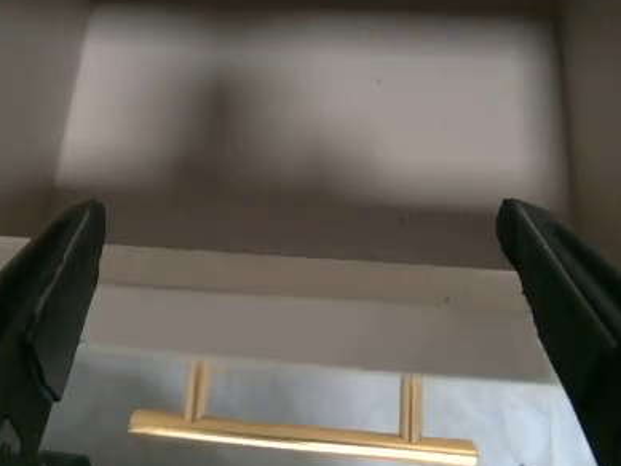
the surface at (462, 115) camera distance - 35 cm
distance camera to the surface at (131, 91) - 35 cm
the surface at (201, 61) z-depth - 35 cm
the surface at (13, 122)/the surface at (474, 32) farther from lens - the surface at (474, 32)
